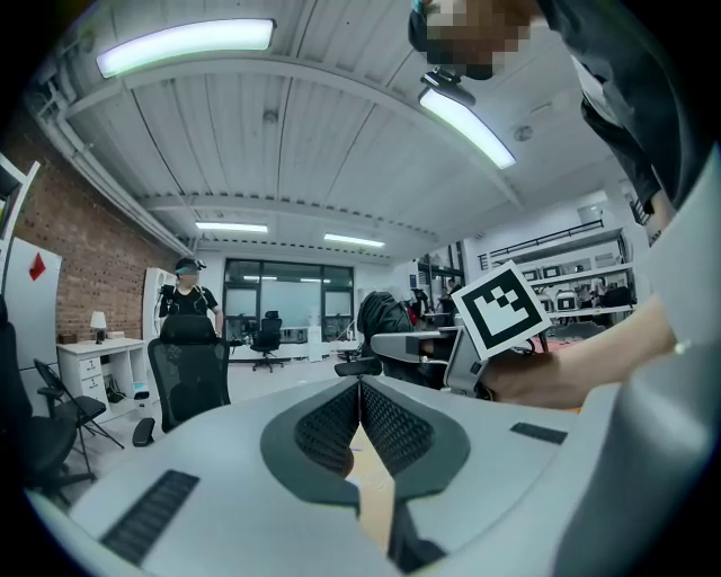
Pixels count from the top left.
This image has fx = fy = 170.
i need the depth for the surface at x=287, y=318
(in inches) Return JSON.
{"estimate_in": 166.5}
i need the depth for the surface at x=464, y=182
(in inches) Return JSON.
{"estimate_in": 77.6}
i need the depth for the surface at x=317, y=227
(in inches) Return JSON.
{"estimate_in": 130.4}
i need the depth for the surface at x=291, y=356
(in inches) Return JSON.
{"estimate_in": 153.6}
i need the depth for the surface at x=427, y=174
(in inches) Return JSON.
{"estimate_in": 75.6}
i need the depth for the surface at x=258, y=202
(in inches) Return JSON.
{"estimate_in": 87.2}
